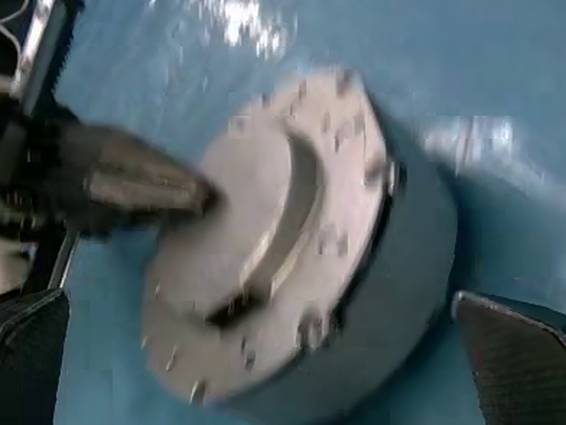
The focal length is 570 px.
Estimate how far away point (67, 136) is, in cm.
17.5
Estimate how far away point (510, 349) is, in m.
0.084
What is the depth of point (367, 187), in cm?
12.0
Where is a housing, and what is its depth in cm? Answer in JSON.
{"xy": [399, 284], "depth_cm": 12.3}
